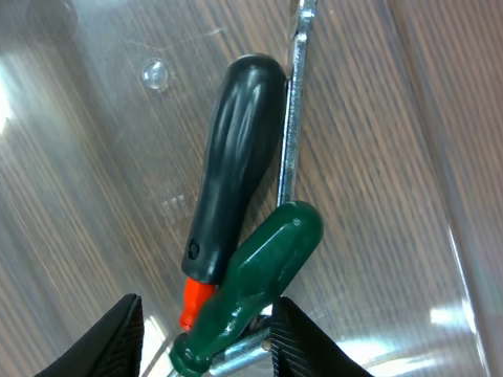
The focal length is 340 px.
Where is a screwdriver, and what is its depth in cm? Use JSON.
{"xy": [248, 114], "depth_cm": 10.4}
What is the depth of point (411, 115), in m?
0.118
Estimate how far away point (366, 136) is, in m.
0.121
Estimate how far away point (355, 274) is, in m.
0.133
